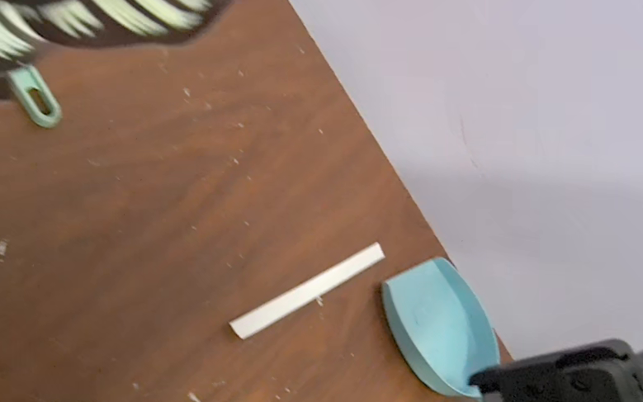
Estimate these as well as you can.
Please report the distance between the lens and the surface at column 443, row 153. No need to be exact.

around 70cm

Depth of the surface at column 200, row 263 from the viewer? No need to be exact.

around 42cm

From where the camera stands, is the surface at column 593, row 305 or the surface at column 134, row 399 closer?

the surface at column 134, row 399

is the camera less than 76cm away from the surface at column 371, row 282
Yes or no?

yes

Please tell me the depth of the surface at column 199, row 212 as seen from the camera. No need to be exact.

around 44cm

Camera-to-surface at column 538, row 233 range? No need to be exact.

around 69cm

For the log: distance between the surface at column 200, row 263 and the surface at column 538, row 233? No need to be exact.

around 42cm

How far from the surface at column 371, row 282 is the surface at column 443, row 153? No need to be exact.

around 20cm

